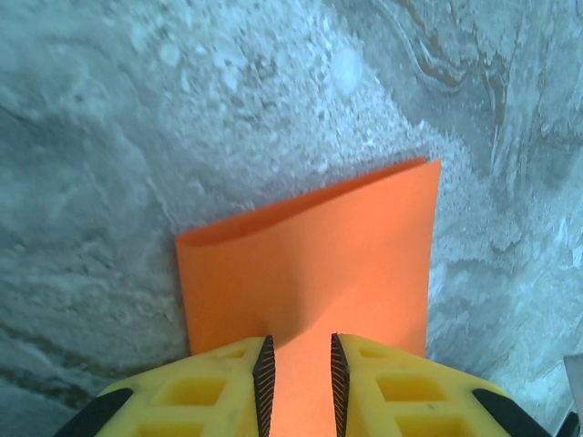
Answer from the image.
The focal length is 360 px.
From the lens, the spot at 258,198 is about 85 millimeters away.
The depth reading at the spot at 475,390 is 62 millimeters.
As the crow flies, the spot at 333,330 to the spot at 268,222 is 44 millimeters.
